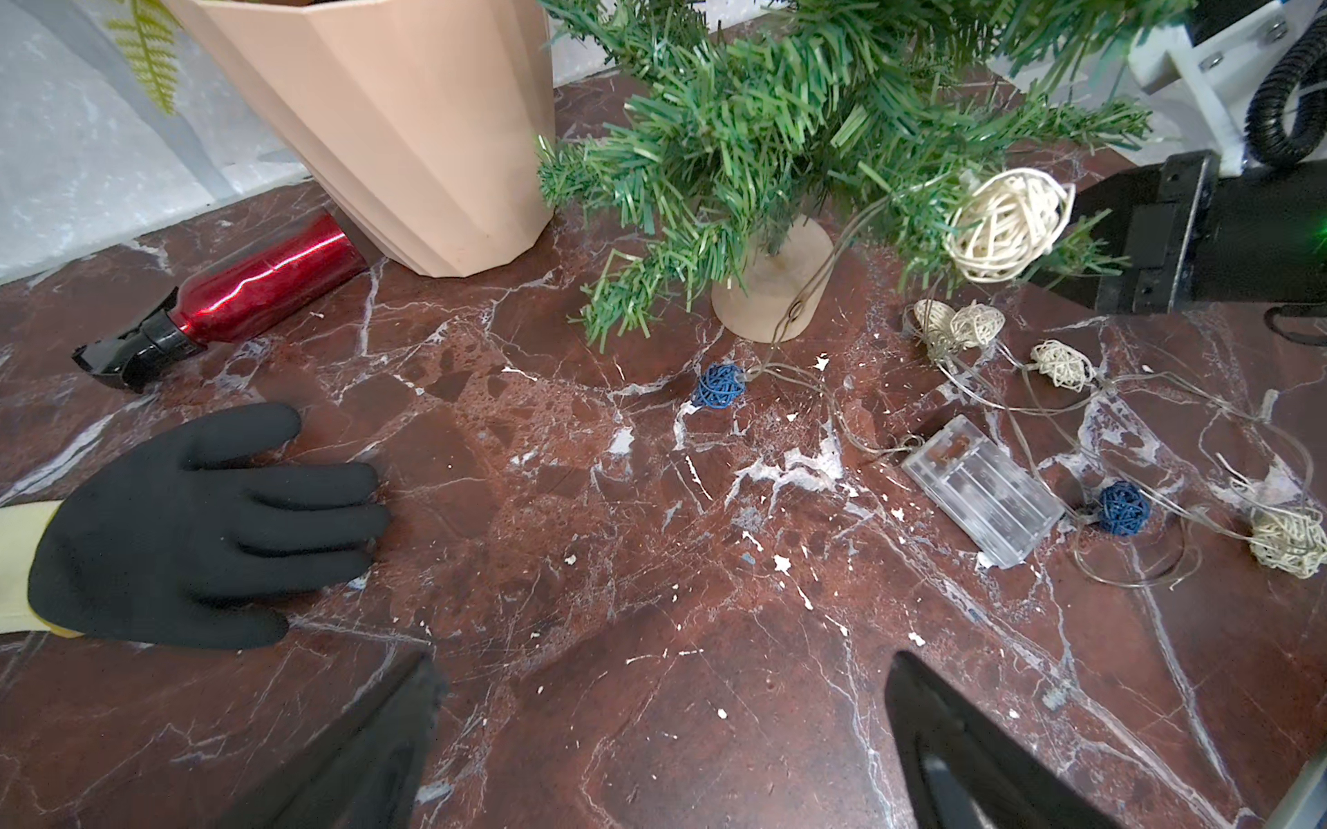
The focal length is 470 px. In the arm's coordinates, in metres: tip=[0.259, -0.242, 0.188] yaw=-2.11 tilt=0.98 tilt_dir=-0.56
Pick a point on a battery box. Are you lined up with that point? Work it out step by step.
Battery box: pixel (983, 494)
Going straight down, the gripper lands at: (649, 687)
Offset right in the picture ≈ 0.201 m
Offset up in the picture ≈ 0.095 m
Picture right, in the arm's axes = (cos(yaw), sin(yaw)) = (cos(-2.11), sin(-2.11)) = (-0.513, -0.858)
Picture up, in the arm's axes = (-sin(yaw), cos(yaw)) = (0.858, -0.513)
Move = offset right · picture right + offset up · picture up = 0.201 · (-0.513, -0.858) + 0.095 · (0.858, -0.513) = (-0.022, -0.221) m
Target = tip + move = (0.259, -0.242) + (-0.022, -0.221) = (0.237, -0.463) m
Distance to move = √((-0.022)² + (-0.221)²) = 0.222 m
Lined up (within 0.02 m)? 0.222 ≥ 0.02, so no
